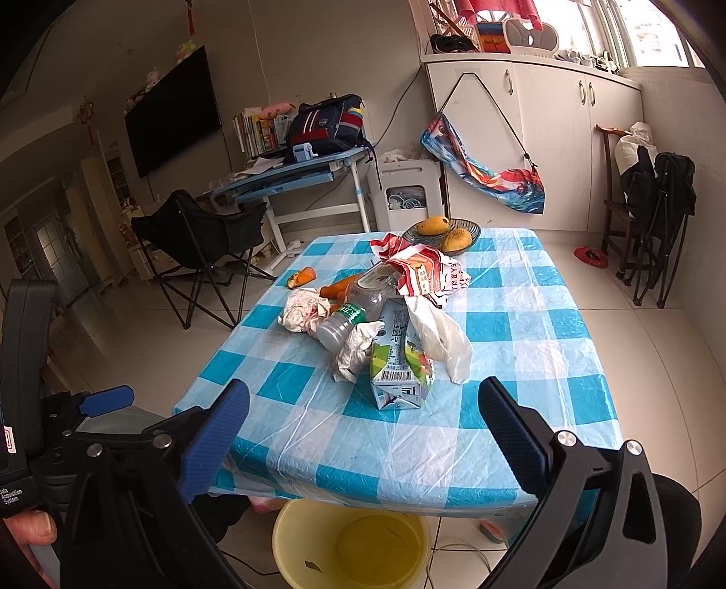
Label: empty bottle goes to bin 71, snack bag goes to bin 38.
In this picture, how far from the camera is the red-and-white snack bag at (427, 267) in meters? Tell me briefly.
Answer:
0.327 m.
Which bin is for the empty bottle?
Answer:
The empty bottle goes to bin 71.
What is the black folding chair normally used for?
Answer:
It is used for sitting on.
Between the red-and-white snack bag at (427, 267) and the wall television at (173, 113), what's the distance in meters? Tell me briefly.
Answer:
2.336 m
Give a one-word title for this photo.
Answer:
Cleanup
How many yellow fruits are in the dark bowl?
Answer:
There are two yellow fruits in the bowl.
